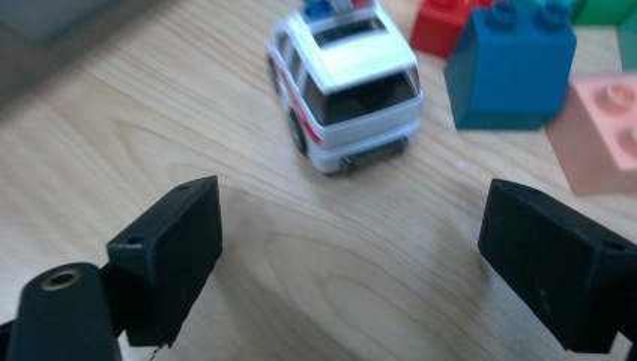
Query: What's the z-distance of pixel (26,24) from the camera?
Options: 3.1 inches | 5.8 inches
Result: 5.8 inches
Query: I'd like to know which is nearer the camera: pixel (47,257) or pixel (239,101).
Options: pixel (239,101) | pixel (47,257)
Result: pixel (47,257)
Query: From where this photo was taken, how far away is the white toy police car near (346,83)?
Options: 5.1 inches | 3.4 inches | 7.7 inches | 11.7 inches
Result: 3.4 inches
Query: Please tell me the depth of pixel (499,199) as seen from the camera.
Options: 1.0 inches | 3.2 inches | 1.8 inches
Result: 3.2 inches
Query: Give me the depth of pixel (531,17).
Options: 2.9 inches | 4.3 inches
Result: 4.3 inches
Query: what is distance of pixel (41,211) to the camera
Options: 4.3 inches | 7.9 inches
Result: 4.3 inches
